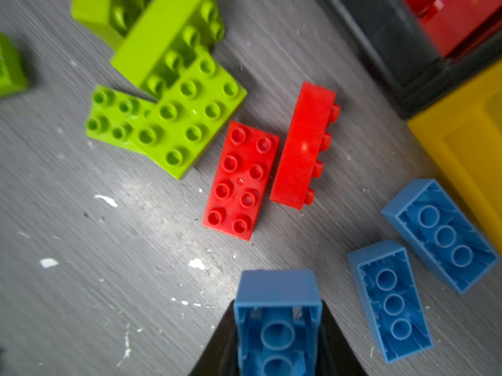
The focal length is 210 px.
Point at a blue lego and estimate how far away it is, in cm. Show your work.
Pixel: (277, 300)
Edge pixels: (235, 323), (320, 323)
Size in pixels = 320 - 235 = 85 px
True size: about 3.0 cm
Distance from the camera = focal length * true size / size in pixels = 210 * 3.0 / 85 = 7.4 cm
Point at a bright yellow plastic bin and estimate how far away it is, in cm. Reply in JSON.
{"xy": [472, 110], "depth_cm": 9.9}
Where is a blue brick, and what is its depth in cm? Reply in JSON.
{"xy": [380, 265], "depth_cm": 13.3}
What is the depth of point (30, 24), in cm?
13.9
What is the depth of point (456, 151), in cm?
11.0
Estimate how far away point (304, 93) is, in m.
0.113
